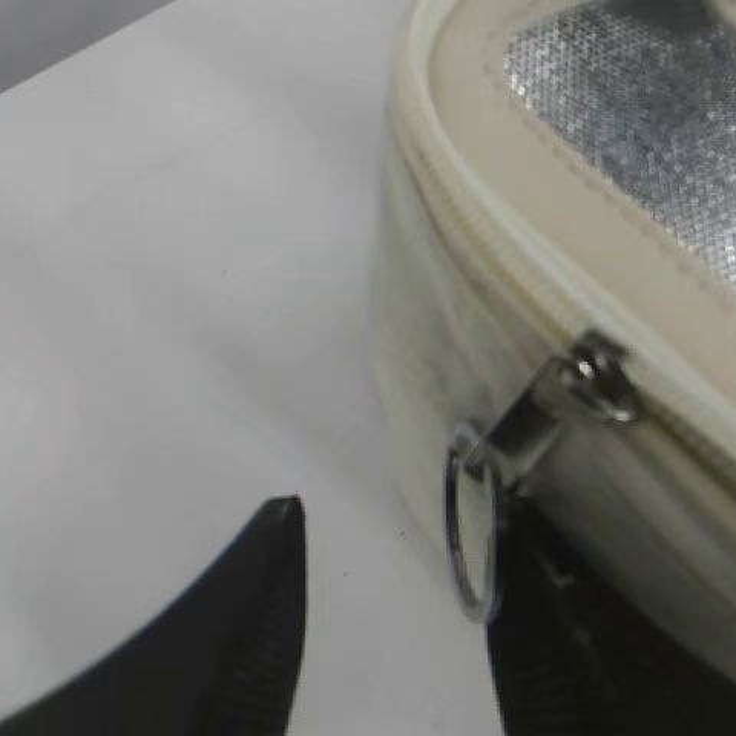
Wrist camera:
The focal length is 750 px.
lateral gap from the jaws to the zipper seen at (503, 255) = Right by 1.3 cm.
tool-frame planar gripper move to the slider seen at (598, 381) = Right by 2.3 cm and up by 3.7 cm.
